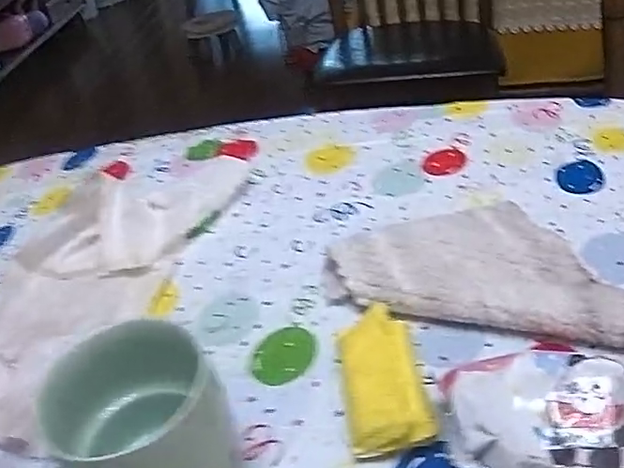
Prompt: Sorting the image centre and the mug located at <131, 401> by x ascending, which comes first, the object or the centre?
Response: the object

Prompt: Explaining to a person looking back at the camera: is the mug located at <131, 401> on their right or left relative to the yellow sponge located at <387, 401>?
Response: right

